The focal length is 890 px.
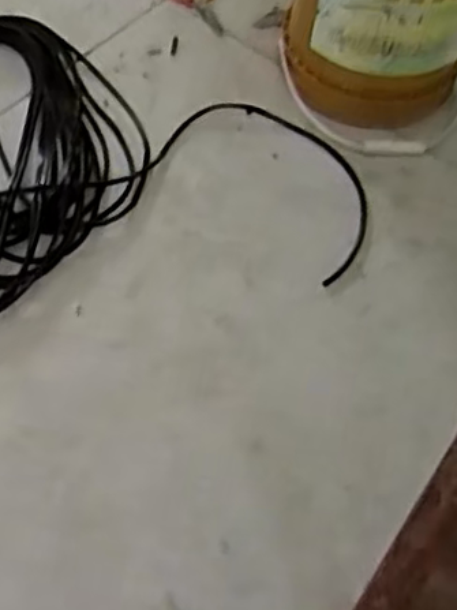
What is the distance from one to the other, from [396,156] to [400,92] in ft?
0.330

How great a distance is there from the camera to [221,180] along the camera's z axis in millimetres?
1335

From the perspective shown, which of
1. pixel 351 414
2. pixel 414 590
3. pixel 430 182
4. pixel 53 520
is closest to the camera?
pixel 414 590

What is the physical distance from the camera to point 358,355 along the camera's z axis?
1249 millimetres

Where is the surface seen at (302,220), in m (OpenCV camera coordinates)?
(0.110, -0.127, 1.327)

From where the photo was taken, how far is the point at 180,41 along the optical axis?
1476mm

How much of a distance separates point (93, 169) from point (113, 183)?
0.054 m

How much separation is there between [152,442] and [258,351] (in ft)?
0.723

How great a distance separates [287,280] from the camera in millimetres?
1286

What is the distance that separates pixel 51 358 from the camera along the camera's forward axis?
1221 millimetres

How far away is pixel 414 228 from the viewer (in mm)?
1316

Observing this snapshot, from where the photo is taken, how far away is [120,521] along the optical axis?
1082 mm

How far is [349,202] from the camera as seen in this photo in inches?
52.78

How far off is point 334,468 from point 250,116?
56.5cm

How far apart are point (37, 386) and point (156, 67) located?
1.939 ft

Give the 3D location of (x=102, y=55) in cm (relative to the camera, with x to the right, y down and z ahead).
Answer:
(-21.1, -42.0, 145.3)

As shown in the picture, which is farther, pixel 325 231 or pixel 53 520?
pixel 325 231

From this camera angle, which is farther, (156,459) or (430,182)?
(430,182)

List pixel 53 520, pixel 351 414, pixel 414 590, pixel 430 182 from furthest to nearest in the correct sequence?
pixel 430 182 > pixel 351 414 > pixel 53 520 > pixel 414 590

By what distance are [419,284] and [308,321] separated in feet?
0.575

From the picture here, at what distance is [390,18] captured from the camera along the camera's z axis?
1251 mm

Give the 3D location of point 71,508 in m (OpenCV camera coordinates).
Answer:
(-0.189, 0.242, 1.090)

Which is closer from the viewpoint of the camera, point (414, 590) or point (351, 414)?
point (414, 590)
